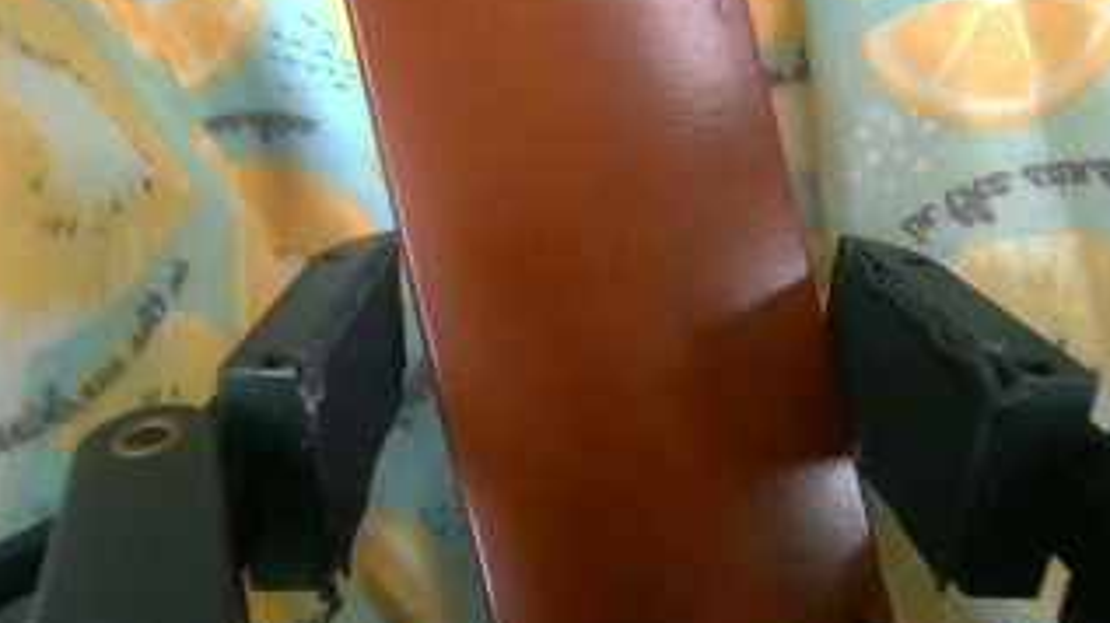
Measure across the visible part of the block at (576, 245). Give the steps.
True span ≈ 4.2 cm
Edge pixels: (414, 283), (790, 196)
Span in the image = √((790 − 414)² + (283 − 196)²) = 386 px
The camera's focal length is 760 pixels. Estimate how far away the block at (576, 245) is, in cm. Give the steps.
Depth = focal length × true span ÷ span in the image = 760 × 4.2 ÷ 386 = 8.3 cm
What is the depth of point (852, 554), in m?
0.083
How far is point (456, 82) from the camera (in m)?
0.083
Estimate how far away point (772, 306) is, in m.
0.085
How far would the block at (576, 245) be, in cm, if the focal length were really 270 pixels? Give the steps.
Depth = focal length × true span ÷ span in the image = 270 × 4.2 ÷ 386 = 2.9 cm
